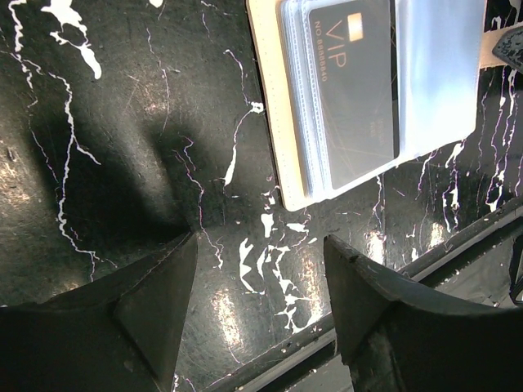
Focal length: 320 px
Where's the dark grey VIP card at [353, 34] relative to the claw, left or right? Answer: right
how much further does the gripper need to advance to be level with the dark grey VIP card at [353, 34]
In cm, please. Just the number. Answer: 7.0
